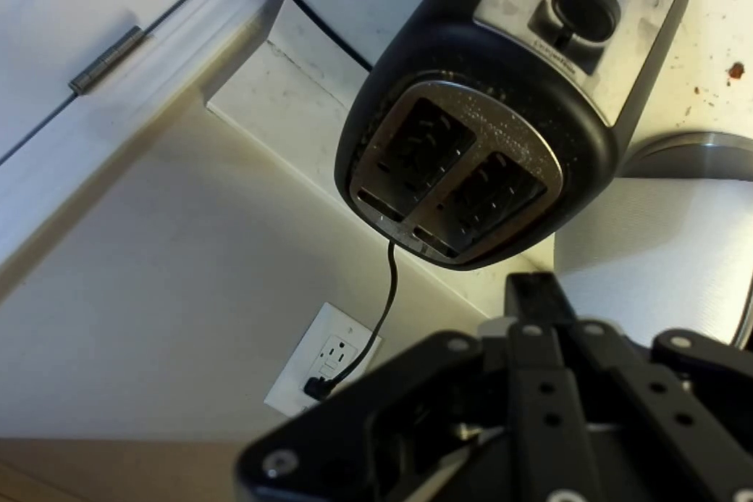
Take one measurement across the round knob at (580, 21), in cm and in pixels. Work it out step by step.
True size ~ 3.1 cm
Opposite edges: (560, 21), (617, 21)
Apparent size = 617 - 560 = 57 px
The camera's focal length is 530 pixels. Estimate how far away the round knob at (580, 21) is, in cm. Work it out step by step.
Depth = focal length * true size / apparent size = 530 * 3.1 / 57 = 28.8 cm
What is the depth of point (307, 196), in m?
0.611
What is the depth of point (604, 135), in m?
0.278
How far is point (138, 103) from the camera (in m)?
0.540
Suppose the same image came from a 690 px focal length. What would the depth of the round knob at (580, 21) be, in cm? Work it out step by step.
Depth = focal length * true size / apparent size = 690 * 3.1 / 57 = 37.5 cm
